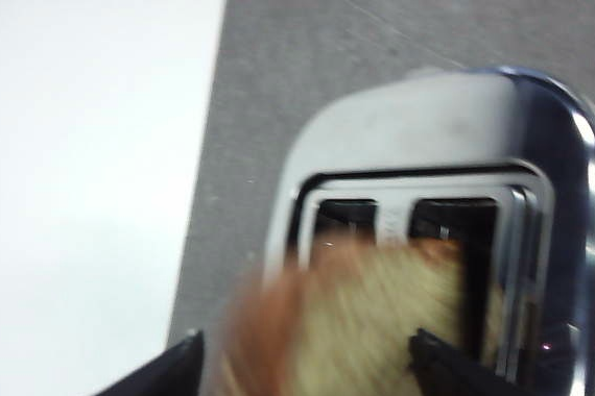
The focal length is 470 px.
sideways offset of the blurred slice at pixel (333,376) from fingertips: Right by 0.3 inches
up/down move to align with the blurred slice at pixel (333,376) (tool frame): Down by 0.9 inches
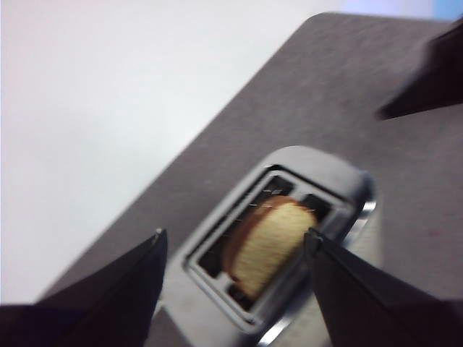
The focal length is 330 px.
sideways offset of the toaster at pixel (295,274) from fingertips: Right by 2.3 inches
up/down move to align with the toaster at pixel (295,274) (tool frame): Down by 5.3 inches
